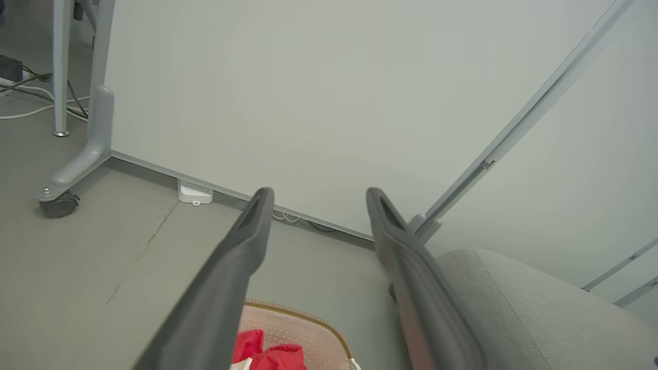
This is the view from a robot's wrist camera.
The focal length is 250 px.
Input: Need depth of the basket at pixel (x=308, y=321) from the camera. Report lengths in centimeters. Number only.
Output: 46.2
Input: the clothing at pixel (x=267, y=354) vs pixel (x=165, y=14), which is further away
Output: pixel (x=165, y=14)
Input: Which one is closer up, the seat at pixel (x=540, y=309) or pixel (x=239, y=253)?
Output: pixel (x=239, y=253)
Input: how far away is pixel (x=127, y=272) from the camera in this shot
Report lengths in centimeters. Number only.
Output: 50.9
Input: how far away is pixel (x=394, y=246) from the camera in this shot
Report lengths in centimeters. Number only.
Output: 7.7
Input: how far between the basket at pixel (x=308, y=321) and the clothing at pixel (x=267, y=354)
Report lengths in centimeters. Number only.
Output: 9.0
